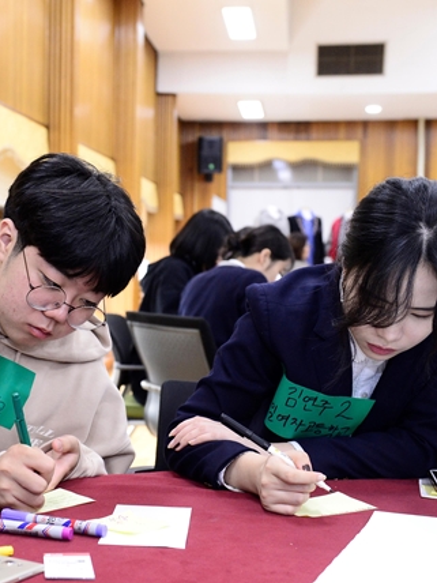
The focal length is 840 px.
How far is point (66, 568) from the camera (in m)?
1.018
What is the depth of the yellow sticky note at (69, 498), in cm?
137.4
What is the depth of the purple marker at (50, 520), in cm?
116.9
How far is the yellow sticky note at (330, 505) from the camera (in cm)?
135.6
